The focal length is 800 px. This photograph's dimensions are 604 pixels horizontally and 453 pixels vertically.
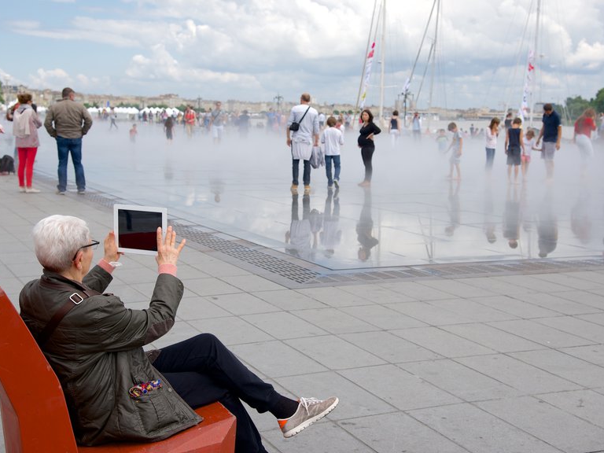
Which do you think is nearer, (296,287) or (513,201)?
(296,287)

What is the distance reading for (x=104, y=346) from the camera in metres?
2.78

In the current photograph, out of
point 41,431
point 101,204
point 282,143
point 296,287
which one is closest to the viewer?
point 41,431

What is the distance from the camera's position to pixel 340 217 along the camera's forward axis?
11664 mm

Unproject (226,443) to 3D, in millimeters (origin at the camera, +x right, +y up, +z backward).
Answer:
(-276, -800, -2926)

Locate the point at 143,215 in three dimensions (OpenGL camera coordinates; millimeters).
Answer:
(-610, 44, -3059)

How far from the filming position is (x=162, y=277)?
3.07 meters

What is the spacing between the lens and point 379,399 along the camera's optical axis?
4273 millimetres

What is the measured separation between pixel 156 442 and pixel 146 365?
11.2 inches

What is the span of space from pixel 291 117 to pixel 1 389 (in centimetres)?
1284

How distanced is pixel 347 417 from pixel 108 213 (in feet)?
26.0

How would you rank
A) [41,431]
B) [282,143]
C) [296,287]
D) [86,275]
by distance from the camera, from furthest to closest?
[282,143]
[296,287]
[86,275]
[41,431]

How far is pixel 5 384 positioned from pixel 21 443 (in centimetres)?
23

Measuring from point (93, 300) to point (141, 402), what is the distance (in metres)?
0.40

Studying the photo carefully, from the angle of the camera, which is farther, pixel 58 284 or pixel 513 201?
pixel 513 201

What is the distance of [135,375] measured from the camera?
2856 millimetres

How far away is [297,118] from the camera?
15.0m

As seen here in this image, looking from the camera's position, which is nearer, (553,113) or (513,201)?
(513,201)

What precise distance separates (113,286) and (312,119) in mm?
8912

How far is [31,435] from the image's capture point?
8.37 feet

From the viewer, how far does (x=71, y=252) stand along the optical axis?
2.86 m

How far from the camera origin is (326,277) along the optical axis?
740cm

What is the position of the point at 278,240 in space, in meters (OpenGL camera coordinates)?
(-0.28, -0.16, -9.45)
